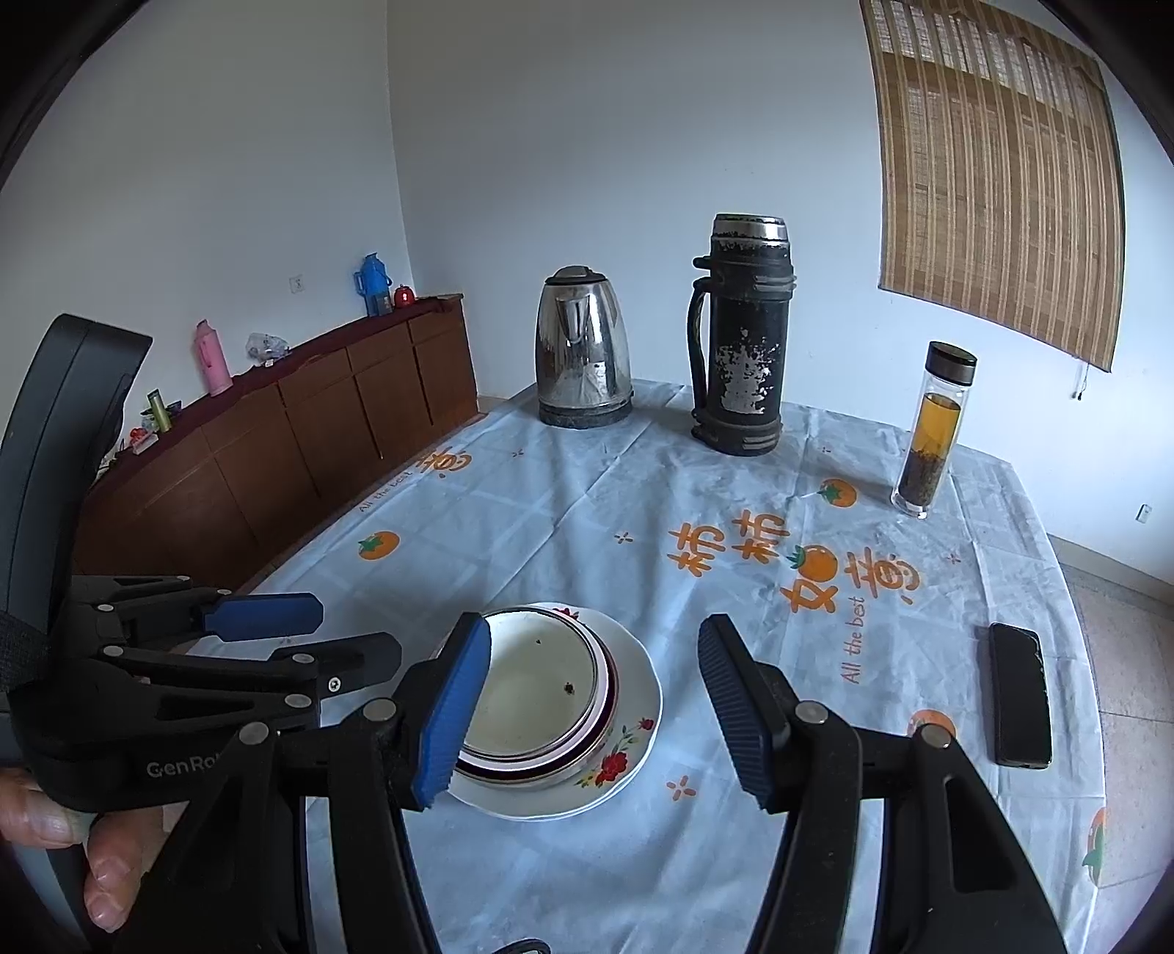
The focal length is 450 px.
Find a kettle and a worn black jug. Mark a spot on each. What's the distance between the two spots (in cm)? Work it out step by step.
Kettle: pixel (580, 343), depth: about 65.6 cm
Worn black jug: pixel (748, 282), depth: about 47.9 cm
Difference across the image: about 20.8 cm
Depth difference = 65.6 - 47.9 = 17.7 cm
Distance = sqrt(difference across the image^2 + depth difference^2) = sqrt(20.8^2 + 17.7^2) = 27.3 cm
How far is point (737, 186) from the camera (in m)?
1.399
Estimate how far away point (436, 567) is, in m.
0.472
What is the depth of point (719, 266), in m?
0.494
